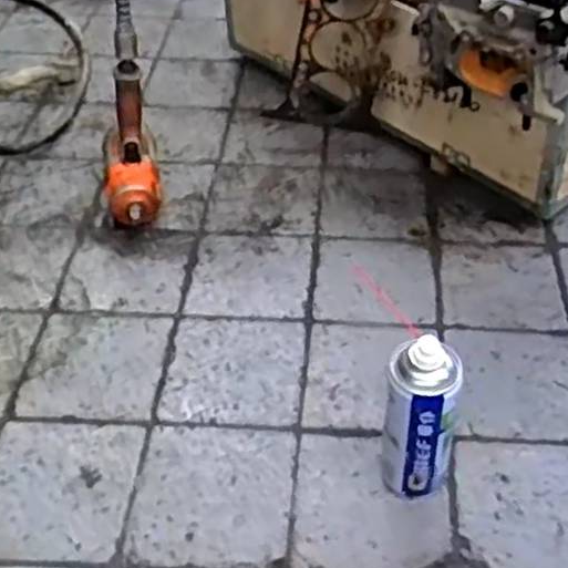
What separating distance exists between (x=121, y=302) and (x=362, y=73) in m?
0.447

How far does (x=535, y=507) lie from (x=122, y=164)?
2.201 ft

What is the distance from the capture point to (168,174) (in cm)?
121.4

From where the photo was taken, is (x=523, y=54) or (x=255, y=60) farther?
(x=255, y=60)

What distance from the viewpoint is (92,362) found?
3.190 feet

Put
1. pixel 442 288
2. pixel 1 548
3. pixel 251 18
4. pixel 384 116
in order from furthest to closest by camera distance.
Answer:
pixel 251 18, pixel 384 116, pixel 442 288, pixel 1 548

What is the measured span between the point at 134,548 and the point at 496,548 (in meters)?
0.333

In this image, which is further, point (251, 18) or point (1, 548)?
point (251, 18)

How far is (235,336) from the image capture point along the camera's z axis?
3.249 ft

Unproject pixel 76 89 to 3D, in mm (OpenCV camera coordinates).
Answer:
(-342, -325, 1396)

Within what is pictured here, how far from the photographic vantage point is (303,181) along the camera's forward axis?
1.216 meters

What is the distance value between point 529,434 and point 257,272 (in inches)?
15.16

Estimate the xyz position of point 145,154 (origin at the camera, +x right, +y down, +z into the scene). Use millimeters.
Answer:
(-186, -177, 1142)

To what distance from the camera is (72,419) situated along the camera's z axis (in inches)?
36.03

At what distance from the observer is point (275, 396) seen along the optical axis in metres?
0.923

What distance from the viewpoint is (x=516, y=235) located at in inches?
43.56

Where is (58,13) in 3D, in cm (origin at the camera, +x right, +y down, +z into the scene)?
(-42.8, -51.5, 159.1)

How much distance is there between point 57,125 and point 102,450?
63.3cm

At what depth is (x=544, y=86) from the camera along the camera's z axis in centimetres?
86.5

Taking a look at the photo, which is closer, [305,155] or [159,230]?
[159,230]

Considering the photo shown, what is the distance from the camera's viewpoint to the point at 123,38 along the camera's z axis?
1.069 m

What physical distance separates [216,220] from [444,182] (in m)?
0.333

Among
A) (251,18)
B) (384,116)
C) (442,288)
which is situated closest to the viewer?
(442,288)
